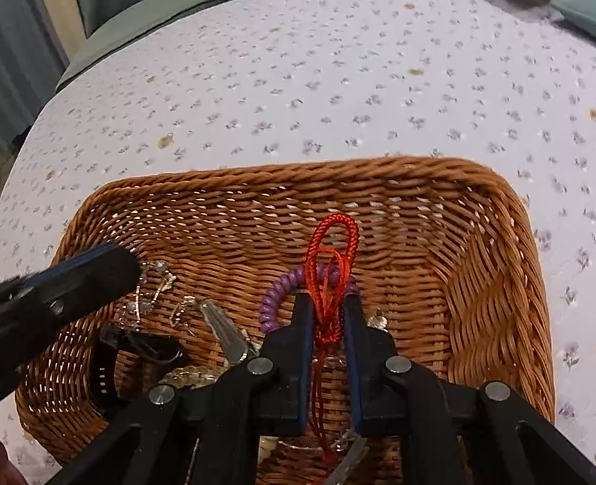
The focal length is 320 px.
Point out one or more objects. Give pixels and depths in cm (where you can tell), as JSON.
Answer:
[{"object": "purple coil bracelet", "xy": [275, 291]}, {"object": "red cord bracelet", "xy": [331, 250]}, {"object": "black band", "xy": [108, 369]}, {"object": "brown wicker basket", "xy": [495, 270], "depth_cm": 12.1}]

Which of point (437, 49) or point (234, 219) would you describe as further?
point (437, 49)

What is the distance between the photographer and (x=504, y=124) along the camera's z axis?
0.782 ft

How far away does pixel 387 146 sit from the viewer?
239mm

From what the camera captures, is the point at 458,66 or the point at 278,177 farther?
the point at 458,66

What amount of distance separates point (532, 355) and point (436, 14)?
1.620 ft

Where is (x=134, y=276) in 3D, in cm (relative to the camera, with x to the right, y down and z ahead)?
(-6.6, 1.4, 11.7)

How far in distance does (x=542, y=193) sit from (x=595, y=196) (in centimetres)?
6.1

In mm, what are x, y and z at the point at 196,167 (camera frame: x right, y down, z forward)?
(-95, -68, 284)

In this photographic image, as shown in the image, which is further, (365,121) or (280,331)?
(365,121)

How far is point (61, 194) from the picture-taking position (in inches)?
12.72

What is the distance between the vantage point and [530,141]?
0.725 ft

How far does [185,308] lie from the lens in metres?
0.198

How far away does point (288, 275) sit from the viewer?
177 millimetres

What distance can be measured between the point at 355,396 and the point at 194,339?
13.6 cm

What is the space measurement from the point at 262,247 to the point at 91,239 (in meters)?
0.135

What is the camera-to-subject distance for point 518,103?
0.246m

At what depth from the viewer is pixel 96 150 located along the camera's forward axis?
359mm
